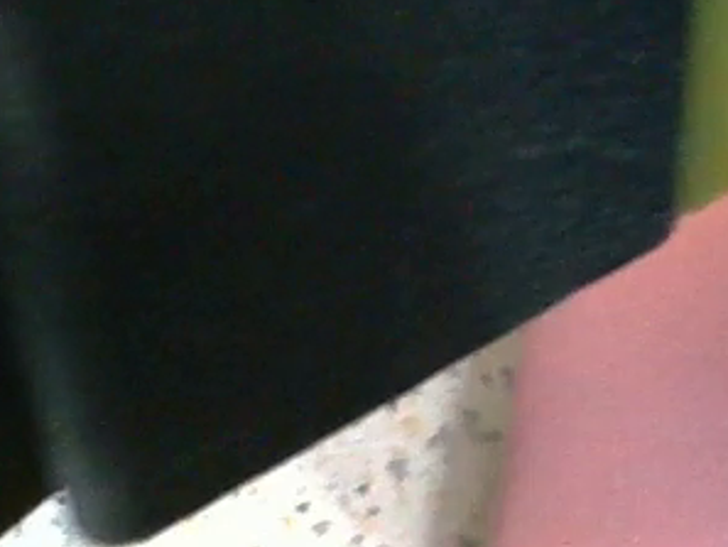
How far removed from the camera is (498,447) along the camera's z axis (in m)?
0.097

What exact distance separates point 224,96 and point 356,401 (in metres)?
0.017

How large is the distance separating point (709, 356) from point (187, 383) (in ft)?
0.176

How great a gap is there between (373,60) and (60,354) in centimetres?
1.9

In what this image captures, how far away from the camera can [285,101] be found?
40 millimetres

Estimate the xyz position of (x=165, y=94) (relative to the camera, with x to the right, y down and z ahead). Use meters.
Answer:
(-0.008, -0.007, 0.038)

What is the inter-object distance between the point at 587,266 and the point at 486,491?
5.5cm

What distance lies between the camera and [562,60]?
0.043m

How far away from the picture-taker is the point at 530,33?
0.042 metres

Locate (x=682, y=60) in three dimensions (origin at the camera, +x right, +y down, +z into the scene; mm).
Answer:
(14, -10, 45)

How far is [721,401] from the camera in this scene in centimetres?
8.3

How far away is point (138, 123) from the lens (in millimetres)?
38

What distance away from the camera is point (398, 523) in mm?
107

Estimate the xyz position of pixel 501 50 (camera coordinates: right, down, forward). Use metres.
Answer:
(0.006, -0.010, 0.042)

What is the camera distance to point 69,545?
0.150 metres

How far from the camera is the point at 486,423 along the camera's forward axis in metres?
0.098

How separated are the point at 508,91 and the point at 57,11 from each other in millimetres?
20
